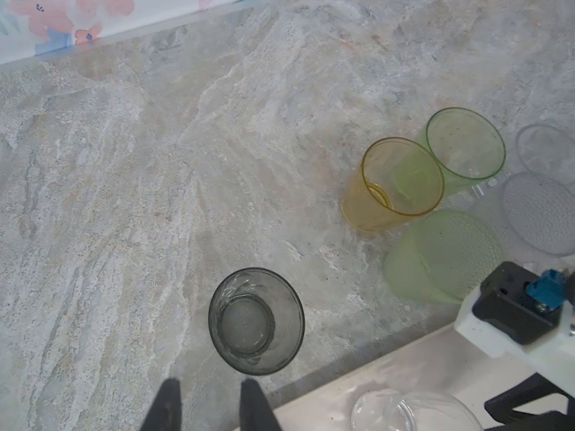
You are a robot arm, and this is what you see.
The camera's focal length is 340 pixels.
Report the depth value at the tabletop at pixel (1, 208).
Approximately 30.7 cm
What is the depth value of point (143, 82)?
Approximately 39.5 cm
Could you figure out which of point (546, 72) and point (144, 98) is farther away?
Point (546, 72)
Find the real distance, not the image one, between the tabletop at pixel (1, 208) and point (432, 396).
Approximately 46.6 cm
